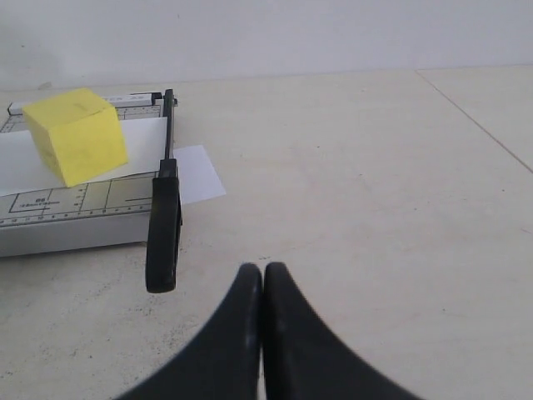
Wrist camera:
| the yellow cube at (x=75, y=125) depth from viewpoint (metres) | 0.354 |
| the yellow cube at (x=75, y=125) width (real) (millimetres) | 82 |
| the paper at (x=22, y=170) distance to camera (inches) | 15.7 |
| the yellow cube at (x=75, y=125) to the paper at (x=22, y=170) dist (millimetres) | 92 |
